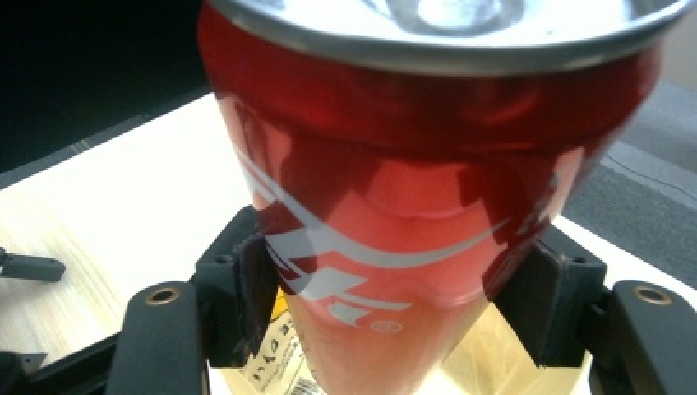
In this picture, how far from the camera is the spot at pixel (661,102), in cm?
about 153.5 centimetres

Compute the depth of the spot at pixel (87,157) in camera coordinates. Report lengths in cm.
about 42.5 centimetres

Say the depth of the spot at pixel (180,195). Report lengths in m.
about 0.387 metres

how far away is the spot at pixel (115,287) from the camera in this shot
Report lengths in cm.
about 31.9 centimetres

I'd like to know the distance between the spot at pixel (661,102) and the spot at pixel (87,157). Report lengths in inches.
about 80.2 inches

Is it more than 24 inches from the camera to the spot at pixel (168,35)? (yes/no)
yes

